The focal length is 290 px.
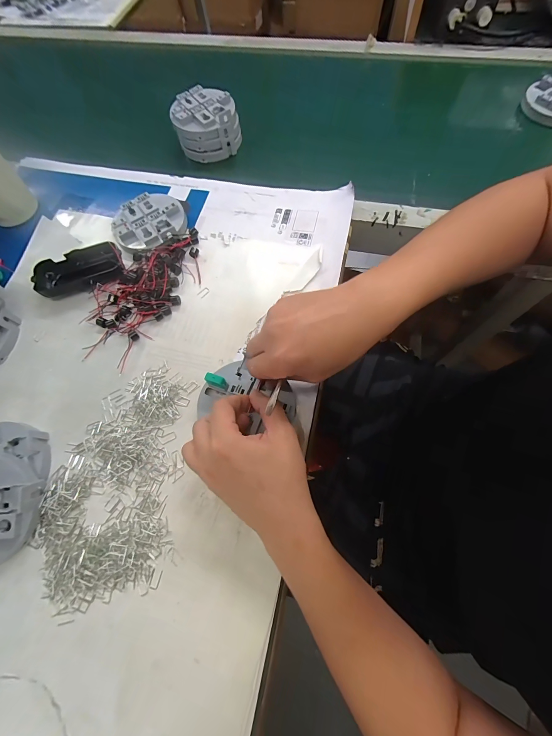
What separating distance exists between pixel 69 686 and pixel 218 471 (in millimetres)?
227

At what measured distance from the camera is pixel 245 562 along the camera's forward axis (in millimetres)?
275

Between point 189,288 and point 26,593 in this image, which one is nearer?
point 26,593

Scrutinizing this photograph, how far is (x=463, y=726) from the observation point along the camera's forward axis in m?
0.217

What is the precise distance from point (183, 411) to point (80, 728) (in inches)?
10.37

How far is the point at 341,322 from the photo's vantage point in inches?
9.31

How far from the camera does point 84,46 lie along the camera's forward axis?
633mm

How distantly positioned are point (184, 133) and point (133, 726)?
27.38 inches

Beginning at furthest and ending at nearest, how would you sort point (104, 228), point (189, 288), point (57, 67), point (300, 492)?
point (57, 67)
point (104, 228)
point (189, 288)
point (300, 492)

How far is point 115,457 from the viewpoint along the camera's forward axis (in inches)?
12.22

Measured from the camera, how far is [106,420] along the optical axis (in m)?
0.330

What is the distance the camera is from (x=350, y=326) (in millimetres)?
237

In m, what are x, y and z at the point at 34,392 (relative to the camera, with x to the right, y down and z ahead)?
(-0.288, 0.029, 0.350)

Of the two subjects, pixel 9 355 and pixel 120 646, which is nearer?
pixel 120 646

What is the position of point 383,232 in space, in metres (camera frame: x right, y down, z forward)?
(0.155, -0.195, 0.421)

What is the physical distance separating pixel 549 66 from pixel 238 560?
95.4cm

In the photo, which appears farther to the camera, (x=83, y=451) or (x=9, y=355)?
(x=9, y=355)

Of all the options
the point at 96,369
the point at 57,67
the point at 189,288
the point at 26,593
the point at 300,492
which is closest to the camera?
the point at 300,492

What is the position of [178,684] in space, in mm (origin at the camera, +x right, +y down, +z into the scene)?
(-79, 259, 239)

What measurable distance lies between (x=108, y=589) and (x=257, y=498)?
177mm

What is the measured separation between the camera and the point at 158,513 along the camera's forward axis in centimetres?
29.2

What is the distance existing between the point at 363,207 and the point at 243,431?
361mm

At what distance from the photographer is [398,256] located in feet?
0.856
